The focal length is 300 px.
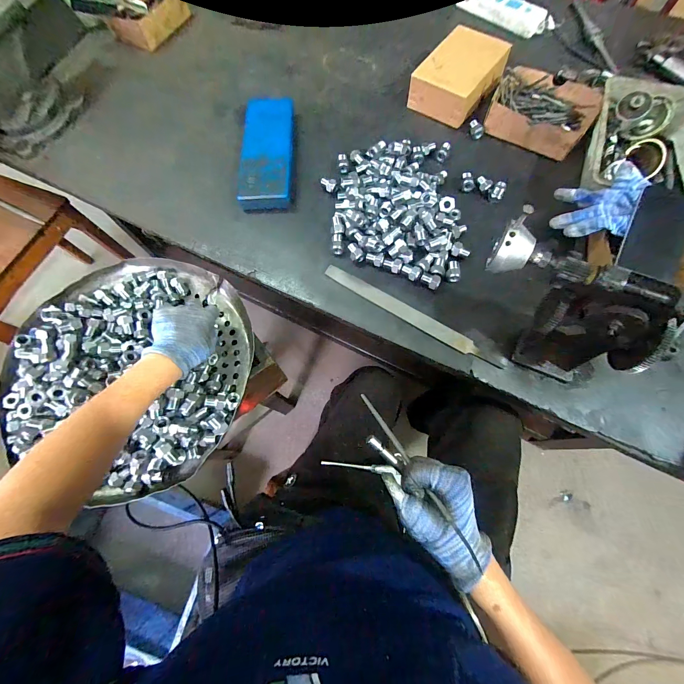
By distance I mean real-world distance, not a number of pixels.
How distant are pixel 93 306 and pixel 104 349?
0.091 meters

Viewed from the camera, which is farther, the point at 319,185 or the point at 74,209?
the point at 74,209

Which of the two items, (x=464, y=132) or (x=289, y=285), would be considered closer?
(x=289, y=285)

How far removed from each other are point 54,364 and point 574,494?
4.194ft

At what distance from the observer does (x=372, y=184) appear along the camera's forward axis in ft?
1.750

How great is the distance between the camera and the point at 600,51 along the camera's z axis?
2.119 ft

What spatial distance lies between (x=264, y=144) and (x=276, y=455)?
844 millimetres

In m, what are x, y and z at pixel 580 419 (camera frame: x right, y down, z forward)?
(0.330, 0.107, 0.421)

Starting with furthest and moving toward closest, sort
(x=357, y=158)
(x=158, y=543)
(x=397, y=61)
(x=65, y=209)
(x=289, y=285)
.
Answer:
(x=158, y=543), (x=65, y=209), (x=397, y=61), (x=357, y=158), (x=289, y=285)

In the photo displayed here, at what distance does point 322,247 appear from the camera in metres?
0.514

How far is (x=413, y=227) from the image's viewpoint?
1.616 feet

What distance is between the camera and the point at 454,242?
19.36 inches

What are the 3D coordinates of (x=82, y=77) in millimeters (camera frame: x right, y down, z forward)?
(-550, -559, 646)

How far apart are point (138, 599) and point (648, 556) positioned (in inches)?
57.51

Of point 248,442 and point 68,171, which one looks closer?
point 68,171

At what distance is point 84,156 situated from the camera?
0.585m

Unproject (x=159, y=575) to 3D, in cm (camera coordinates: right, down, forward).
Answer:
(-52.3, 66.8, 87.2)

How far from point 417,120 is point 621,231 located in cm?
41.6

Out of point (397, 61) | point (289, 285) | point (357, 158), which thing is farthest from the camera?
point (397, 61)

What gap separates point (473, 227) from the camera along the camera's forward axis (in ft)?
1.735

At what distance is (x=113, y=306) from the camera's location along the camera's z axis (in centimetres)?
49.9

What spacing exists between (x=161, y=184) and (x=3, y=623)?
64.2 cm

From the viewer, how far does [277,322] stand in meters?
1.068
